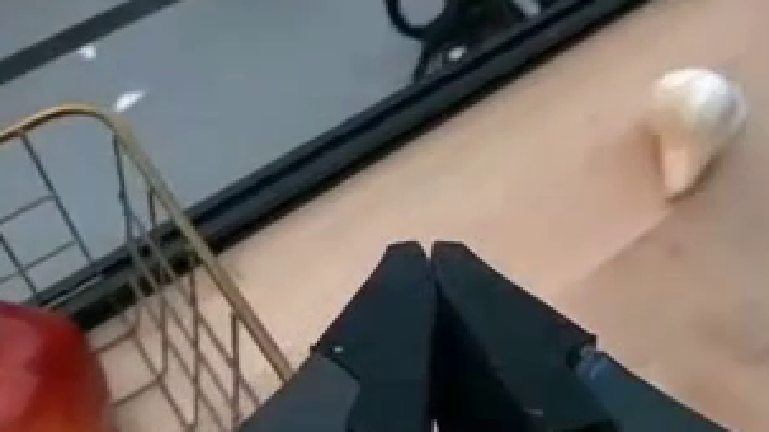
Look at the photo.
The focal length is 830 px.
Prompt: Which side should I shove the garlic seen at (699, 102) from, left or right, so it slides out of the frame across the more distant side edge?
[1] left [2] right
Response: 2

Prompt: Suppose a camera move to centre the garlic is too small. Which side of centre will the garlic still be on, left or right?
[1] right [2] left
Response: 1

